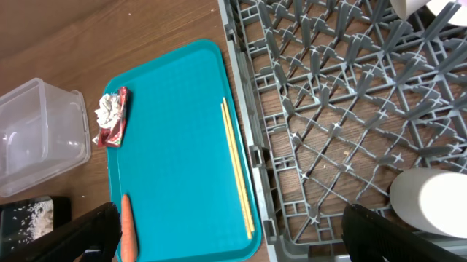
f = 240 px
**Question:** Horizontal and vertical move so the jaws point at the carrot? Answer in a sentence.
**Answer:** 7.7 inches left and 12.7 inches down should do it.

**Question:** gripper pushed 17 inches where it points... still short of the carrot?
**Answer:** No

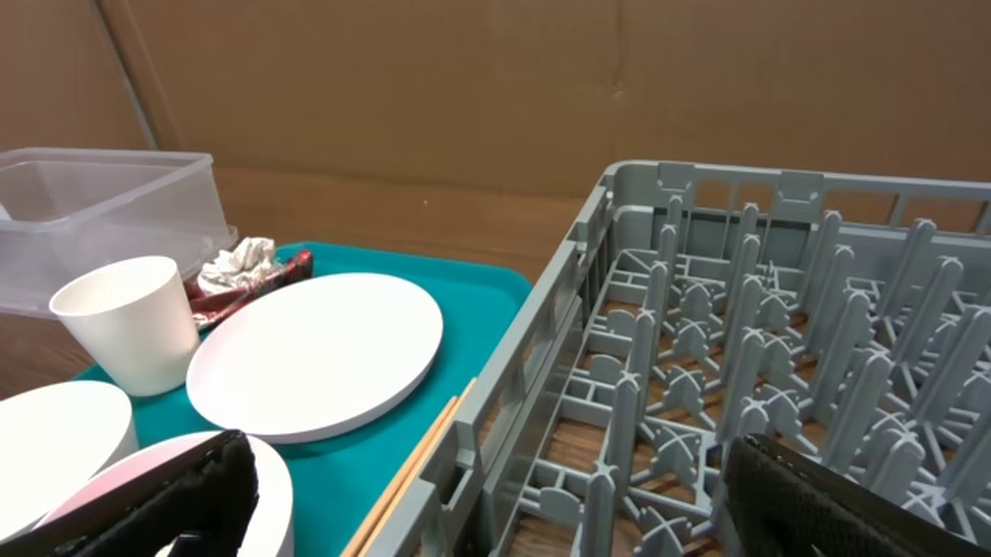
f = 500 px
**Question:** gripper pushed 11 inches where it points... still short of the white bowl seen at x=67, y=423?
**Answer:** No

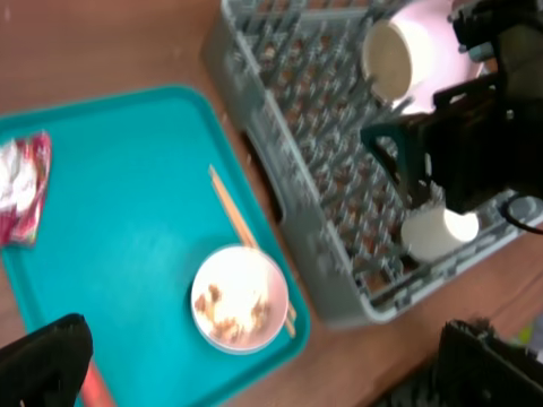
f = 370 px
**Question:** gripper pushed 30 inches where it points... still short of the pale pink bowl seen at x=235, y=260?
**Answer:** No

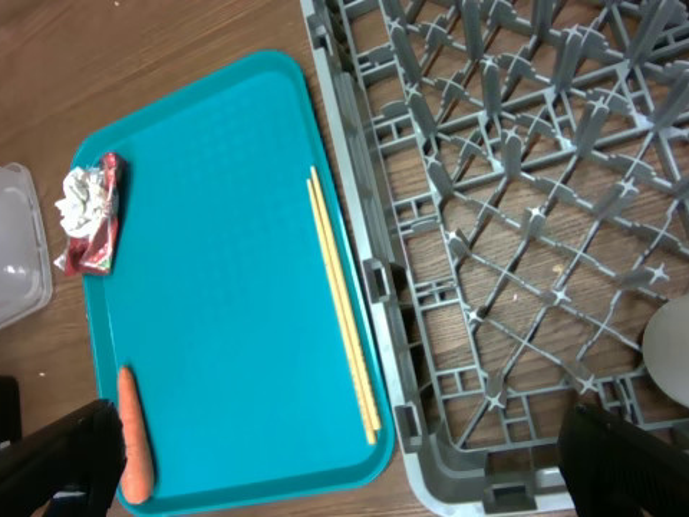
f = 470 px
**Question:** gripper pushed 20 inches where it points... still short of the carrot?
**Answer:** No

